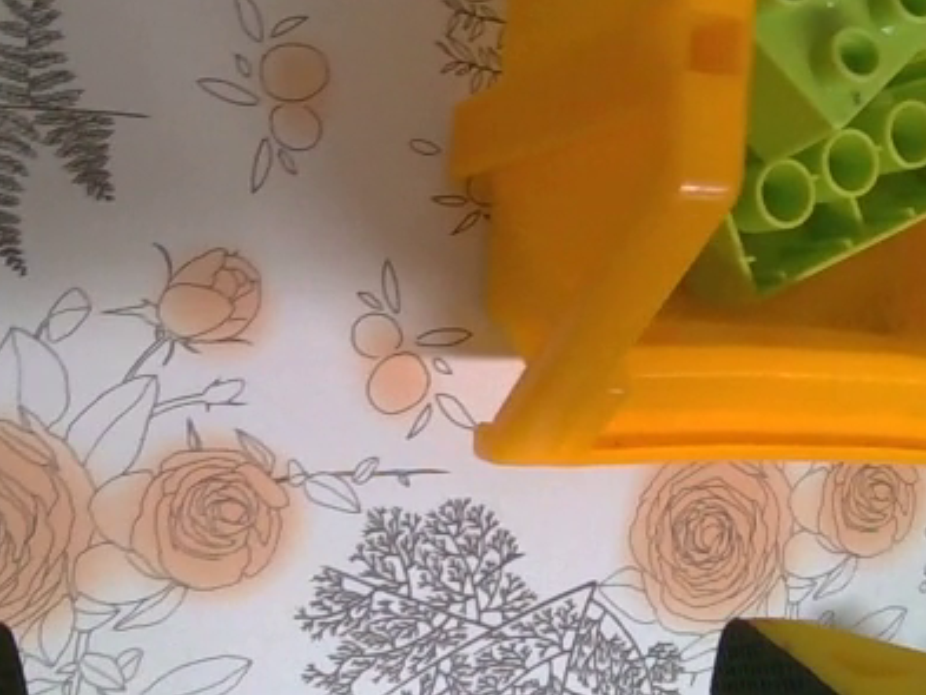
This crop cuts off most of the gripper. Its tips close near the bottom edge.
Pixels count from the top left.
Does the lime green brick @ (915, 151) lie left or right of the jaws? I'd say right.
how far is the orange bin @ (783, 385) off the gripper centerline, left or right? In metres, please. It's 0.069 m to the right.
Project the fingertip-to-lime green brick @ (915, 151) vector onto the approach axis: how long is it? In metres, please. 0.107 m or so.
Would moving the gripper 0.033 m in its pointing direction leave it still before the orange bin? Yep.
